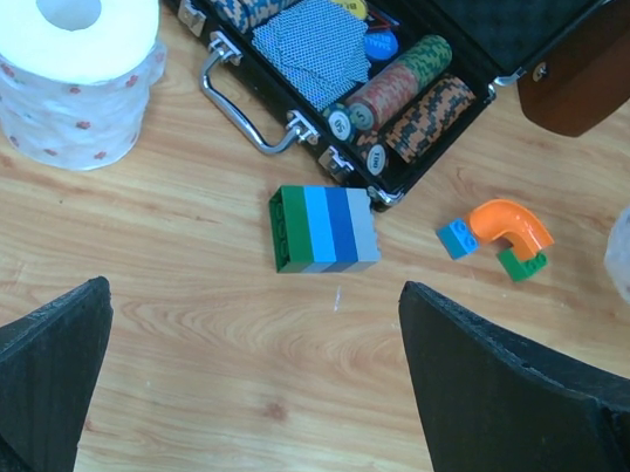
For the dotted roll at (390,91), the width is 3.8 centimeters.
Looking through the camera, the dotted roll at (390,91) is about 45.1 centimeters away.
